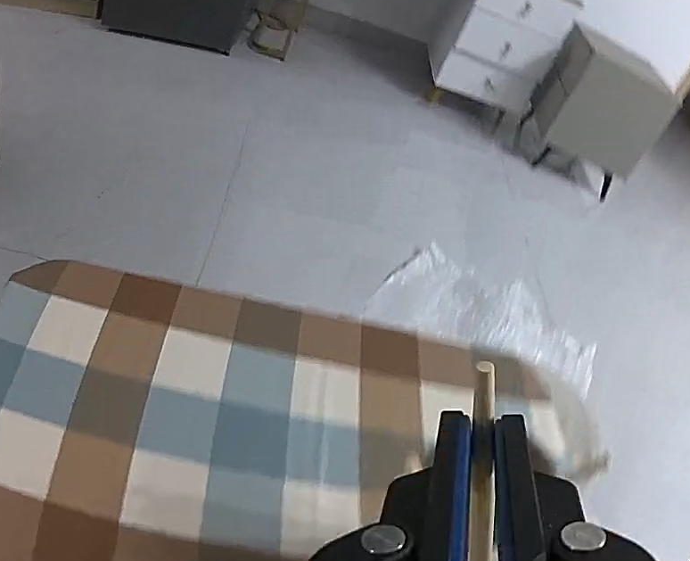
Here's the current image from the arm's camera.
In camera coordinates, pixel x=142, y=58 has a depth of 1.51 metres.
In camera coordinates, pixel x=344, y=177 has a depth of 1.39 metres.
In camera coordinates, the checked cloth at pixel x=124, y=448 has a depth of 0.40 metres.
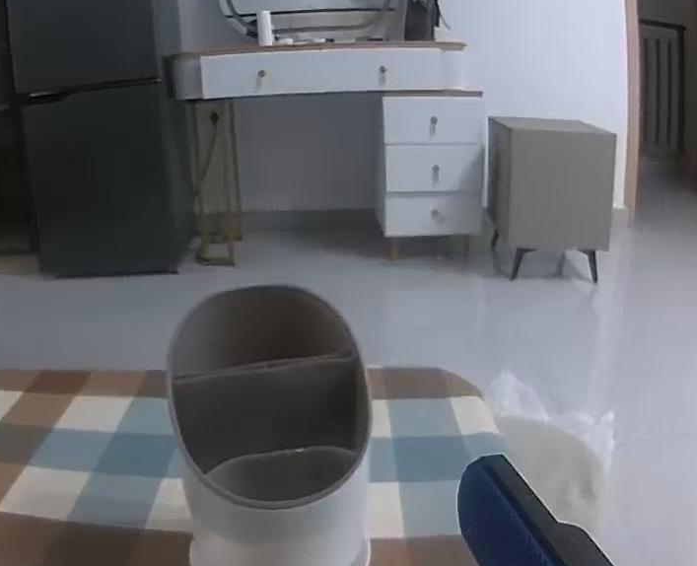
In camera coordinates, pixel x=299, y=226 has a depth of 2.41 metres.
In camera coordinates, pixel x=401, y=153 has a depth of 1.91 metres.
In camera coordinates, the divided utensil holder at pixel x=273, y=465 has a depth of 0.31 metres.
